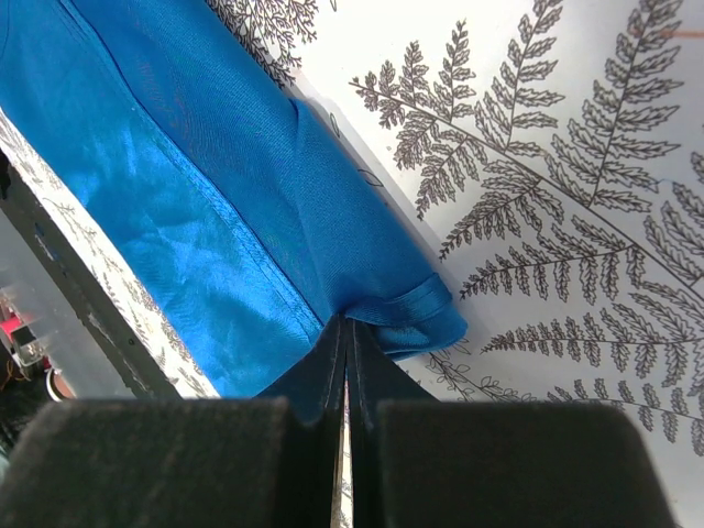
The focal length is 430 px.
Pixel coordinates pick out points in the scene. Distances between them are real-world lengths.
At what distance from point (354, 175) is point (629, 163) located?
6.7cm

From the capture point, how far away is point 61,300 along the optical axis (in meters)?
0.46

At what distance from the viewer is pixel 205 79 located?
141mm

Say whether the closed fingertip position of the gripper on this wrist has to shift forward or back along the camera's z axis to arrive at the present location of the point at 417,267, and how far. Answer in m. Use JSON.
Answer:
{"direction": "back", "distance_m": 0.026}

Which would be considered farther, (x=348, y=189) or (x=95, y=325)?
(x=95, y=325)

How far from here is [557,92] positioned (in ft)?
0.28

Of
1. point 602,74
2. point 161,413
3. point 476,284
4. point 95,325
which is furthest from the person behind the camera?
point 95,325

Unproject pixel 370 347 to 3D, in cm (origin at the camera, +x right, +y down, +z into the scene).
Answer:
(0.4, 2.0, 10.9)

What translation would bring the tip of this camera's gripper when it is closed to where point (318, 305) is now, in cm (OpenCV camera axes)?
(-1.1, -0.6, 0.6)

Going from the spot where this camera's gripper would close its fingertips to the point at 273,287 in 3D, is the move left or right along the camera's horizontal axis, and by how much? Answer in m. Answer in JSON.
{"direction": "left", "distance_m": 0.030}

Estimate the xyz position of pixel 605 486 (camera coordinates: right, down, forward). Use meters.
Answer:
(0.017, 0.015, 0.029)

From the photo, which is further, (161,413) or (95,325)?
(95,325)

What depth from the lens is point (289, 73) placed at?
0.12m

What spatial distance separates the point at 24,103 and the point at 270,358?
20.1 cm

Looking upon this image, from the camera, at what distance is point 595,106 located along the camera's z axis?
0.269ft

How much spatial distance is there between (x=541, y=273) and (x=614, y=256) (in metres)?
0.02

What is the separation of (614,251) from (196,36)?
0.13 meters

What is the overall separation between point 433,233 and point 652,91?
5.7 cm

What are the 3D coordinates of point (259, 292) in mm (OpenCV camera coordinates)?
(-39, 10, 179)

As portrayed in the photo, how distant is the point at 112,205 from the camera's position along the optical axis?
228 mm

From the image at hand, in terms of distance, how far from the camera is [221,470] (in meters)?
0.03

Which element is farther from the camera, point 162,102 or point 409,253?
point 162,102

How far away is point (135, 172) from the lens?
20.0 centimetres

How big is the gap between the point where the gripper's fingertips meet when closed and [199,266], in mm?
90

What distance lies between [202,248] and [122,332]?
220 mm

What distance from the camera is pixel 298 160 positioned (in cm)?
13.1

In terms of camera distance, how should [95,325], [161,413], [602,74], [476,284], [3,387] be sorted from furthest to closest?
1. [3,387]
2. [95,325]
3. [476,284]
4. [602,74]
5. [161,413]
